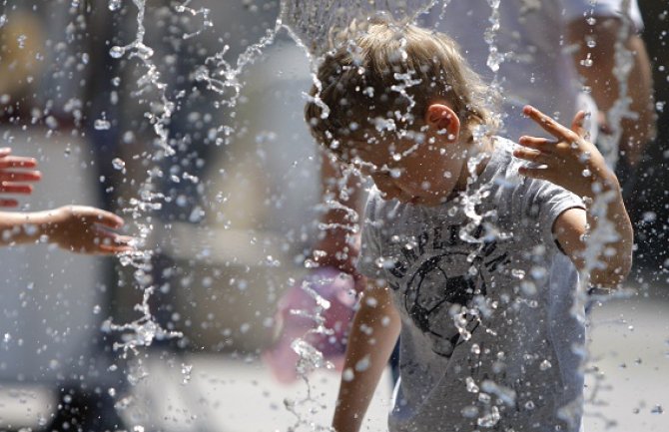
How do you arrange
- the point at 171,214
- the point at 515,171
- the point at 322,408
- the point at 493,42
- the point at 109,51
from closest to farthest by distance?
the point at 515,171, the point at 493,42, the point at 322,408, the point at 109,51, the point at 171,214

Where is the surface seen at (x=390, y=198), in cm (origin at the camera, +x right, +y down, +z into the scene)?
(9, -3, 343)

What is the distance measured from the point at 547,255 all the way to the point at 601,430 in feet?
7.82

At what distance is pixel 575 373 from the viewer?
3.38 metres

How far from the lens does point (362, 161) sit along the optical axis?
344cm

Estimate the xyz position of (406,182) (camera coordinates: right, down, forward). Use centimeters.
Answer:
(11, -5, 338)

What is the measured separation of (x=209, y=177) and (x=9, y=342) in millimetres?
1854

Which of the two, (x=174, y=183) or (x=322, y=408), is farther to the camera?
(x=174, y=183)

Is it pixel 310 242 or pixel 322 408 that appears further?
pixel 310 242

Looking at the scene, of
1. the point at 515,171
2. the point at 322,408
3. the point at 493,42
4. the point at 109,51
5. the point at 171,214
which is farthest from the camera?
the point at 171,214

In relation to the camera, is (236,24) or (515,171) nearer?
(515,171)

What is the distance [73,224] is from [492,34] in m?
1.02

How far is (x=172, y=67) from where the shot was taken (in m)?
7.61

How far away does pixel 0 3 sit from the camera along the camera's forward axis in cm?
770

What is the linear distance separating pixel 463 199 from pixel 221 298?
18.0ft

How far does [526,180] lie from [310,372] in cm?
256

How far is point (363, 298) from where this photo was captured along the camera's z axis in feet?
12.5

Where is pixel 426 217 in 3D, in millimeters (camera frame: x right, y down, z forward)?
(147, 3, 3471)

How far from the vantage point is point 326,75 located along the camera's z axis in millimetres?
3547

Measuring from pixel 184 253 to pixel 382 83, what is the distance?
15.5 feet

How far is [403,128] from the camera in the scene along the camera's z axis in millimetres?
3373

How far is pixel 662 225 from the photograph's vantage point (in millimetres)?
8977

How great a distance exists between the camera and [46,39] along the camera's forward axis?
22.9 feet
